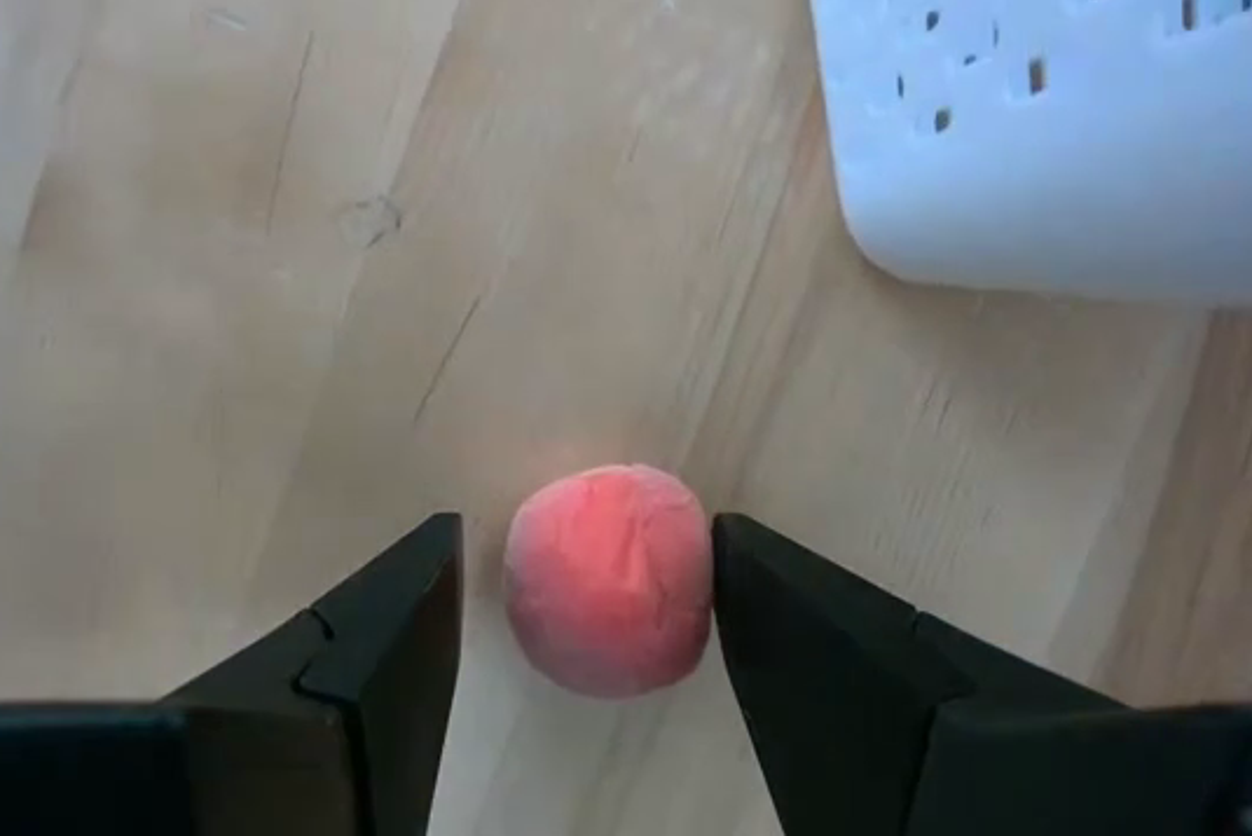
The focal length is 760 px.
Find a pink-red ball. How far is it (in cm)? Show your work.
Location: (609, 581)
Opposite edges: (602, 467), (617, 698)
Size in the image = √((617 − 602)² + (698 − 467)²) = 231 px
Physical size ≈ 3.2 cm
Distance = focal length × physical size / size in the image = 760 × 3.2 / 231 = 10.5 cm
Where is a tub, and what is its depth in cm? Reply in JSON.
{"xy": [1042, 158], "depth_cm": 7.1}
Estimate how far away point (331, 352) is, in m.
0.111
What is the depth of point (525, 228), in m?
0.113
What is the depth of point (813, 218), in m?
0.119
